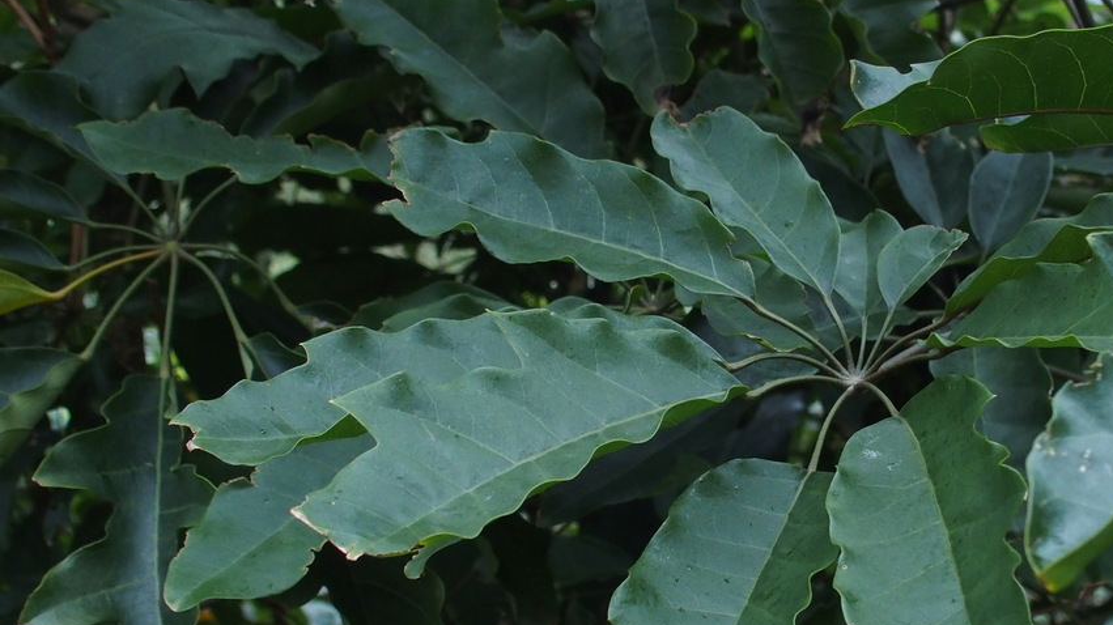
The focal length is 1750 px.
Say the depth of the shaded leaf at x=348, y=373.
0.568 m
